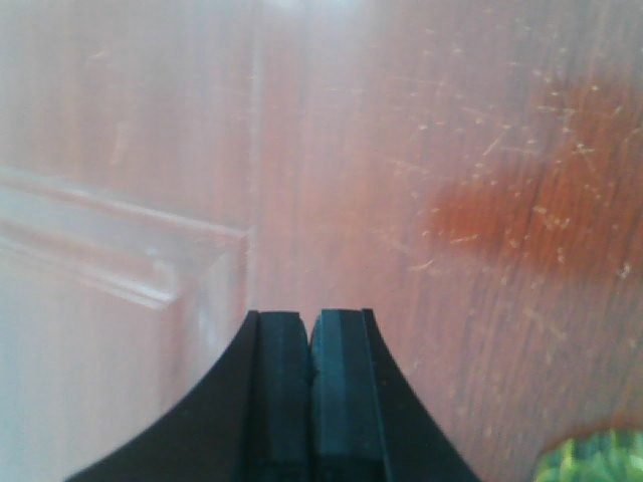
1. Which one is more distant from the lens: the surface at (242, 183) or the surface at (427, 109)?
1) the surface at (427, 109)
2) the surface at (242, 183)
2
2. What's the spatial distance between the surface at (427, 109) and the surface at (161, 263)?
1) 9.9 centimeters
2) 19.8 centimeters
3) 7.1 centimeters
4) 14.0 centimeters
4
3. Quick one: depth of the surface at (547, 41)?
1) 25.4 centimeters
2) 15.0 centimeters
2
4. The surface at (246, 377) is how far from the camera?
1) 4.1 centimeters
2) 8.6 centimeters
2
